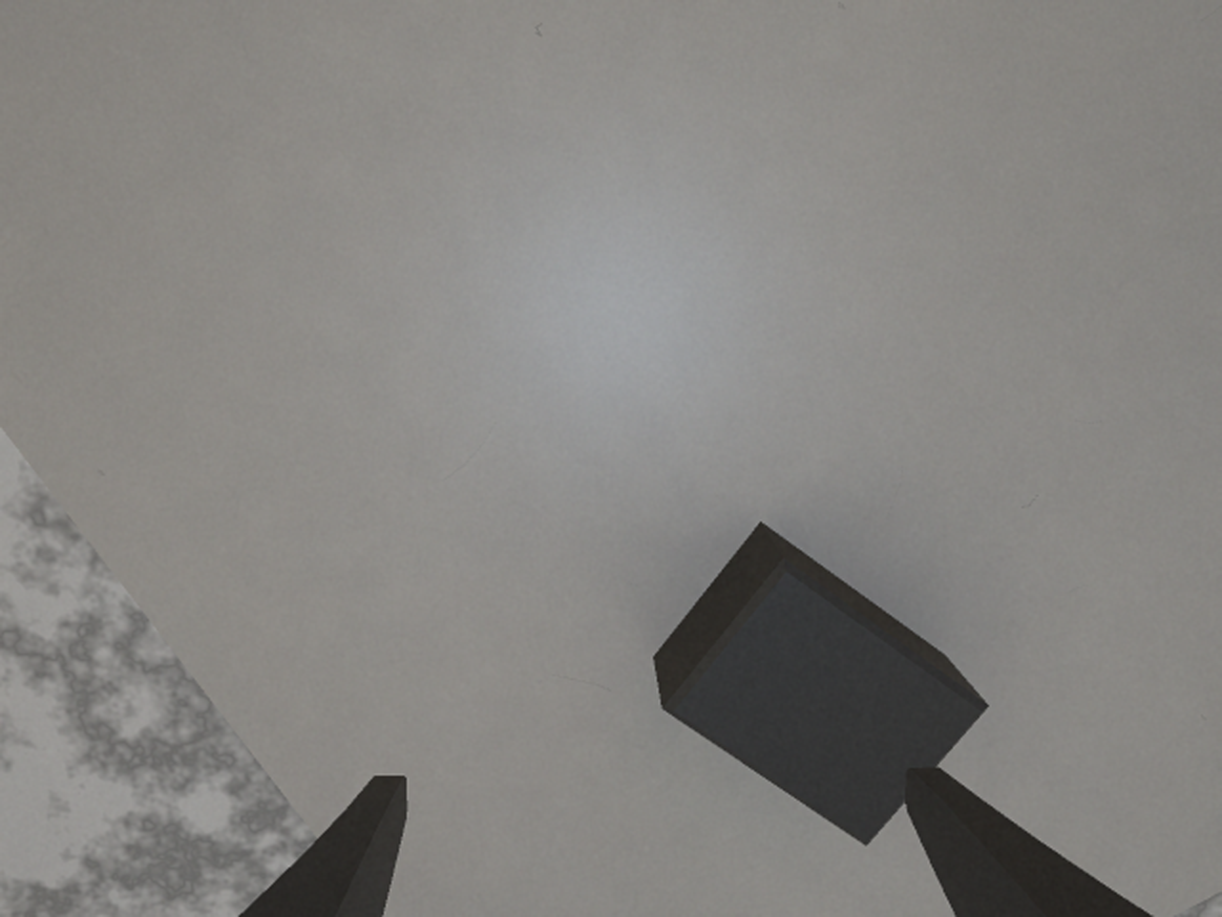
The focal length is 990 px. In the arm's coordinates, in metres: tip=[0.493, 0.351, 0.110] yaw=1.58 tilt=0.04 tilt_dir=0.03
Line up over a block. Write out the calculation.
Block: pixel (812, 684)
Going straight down, the gripper lands at: (632, 603)
Error right in the picture ≈ 0.031 m
Error up in the picture ≈ -0.006 m
Picture right, in the arm's axes = (cos(yaw), sin(yaw)) = (cos(1.58), sin(1.58)) = (-0.009, 1.000)
Picture up, in the arm's axes = (-sin(yaw), cos(yaw)) = (-1.000, -0.009)
Move = error right × picture right + error up × picture up = 0.031 × (-0.009, 1.000) + (-0.006) × (-1.000, -0.009) = (0.006, 0.031) m
New position = tip + move = (0.493, 0.351) + (0.006, 0.031) = (0.499, 0.382) m
Length of the move = √(0.006² + 0.031²) = 0.032 m
Lined up before moving (within 0.02 m)? 0.032 ≥ 0.02, so no
